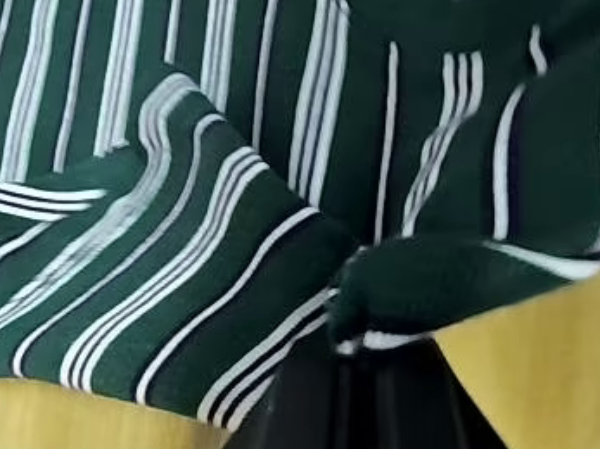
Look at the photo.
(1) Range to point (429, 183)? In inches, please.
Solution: The camera is 4.6 inches from point (429, 183).
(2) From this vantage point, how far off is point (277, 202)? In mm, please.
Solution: The depth is 126 millimeters.
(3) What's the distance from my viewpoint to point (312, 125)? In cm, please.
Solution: It's 14.6 centimeters away.
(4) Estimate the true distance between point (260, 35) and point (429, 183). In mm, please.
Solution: My estimate is 81 millimeters.
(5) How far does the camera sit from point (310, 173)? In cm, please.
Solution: Roughly 13.9 centimeters.
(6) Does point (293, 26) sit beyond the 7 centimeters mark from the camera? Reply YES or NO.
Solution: YES
